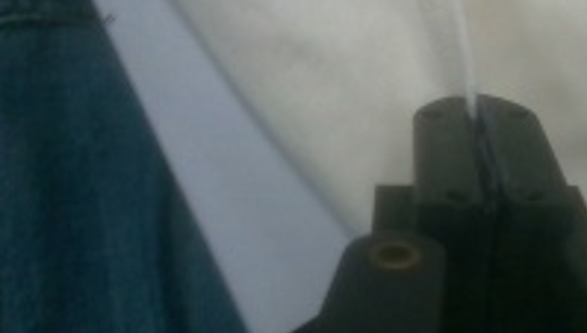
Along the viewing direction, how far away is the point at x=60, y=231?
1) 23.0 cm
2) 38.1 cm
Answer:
1
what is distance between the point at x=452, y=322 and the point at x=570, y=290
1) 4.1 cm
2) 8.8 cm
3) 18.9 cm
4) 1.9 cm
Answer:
4
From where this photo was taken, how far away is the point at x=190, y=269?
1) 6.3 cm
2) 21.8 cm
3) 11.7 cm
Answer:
2
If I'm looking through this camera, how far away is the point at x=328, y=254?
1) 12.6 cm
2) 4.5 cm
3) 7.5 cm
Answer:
1
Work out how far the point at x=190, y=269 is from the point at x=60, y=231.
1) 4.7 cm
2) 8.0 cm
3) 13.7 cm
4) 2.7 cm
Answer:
1
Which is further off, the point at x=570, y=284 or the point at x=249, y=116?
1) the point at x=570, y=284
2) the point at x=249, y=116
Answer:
2
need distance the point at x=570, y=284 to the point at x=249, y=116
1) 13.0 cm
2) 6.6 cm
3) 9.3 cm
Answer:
3
